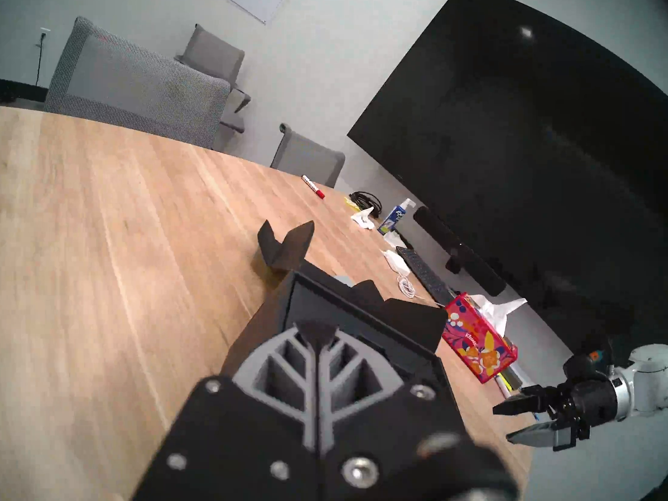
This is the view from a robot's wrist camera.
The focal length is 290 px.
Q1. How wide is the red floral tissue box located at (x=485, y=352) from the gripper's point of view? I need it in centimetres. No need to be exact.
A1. 12

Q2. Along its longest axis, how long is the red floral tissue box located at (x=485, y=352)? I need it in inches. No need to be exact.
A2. 9

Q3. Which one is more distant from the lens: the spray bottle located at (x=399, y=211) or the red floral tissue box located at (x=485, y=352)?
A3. spray bottle

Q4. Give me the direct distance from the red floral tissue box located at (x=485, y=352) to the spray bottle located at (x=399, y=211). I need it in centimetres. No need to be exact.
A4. 65

